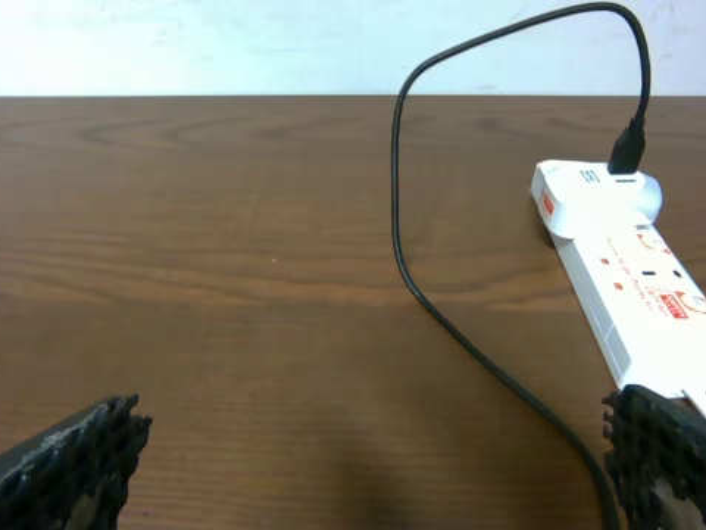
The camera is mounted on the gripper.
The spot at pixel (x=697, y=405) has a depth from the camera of 227 mm.
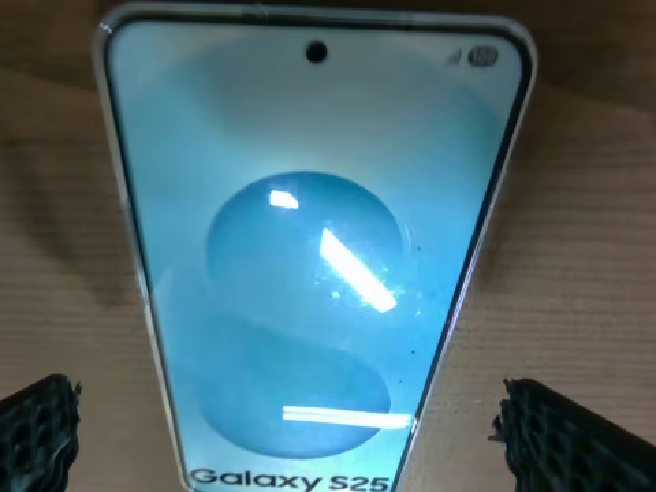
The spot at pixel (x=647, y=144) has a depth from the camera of 92 mm.
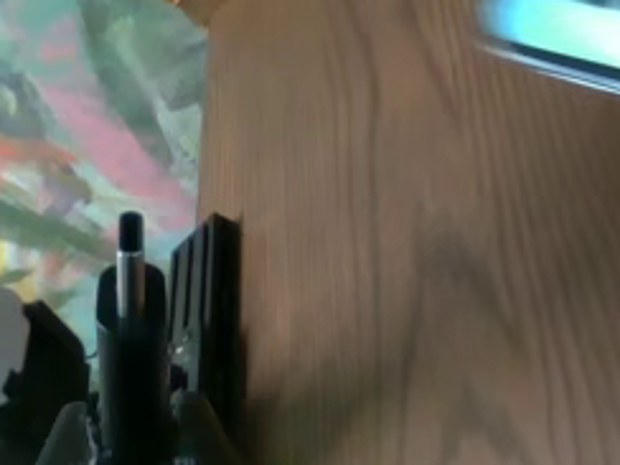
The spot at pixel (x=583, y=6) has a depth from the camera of 105 mm.
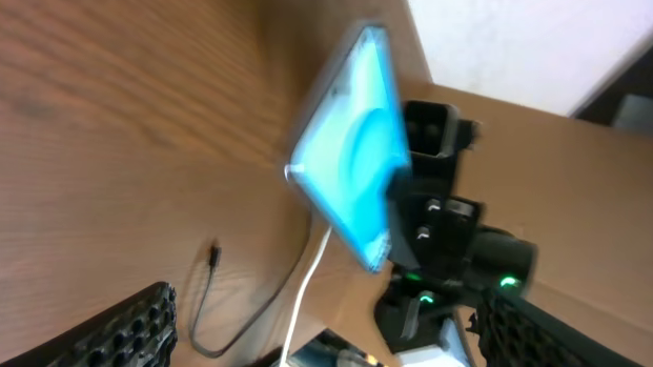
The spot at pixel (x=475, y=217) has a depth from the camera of 241 mm.
